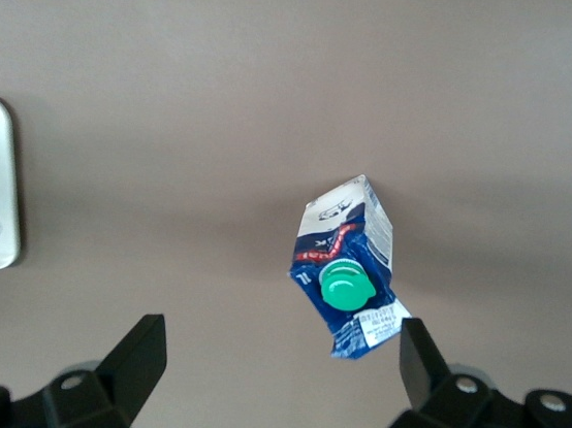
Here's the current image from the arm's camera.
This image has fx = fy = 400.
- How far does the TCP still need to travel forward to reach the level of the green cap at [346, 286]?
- I'd say 9.2 cm.
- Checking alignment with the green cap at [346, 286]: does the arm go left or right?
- Right for the green cap at [346, 286].
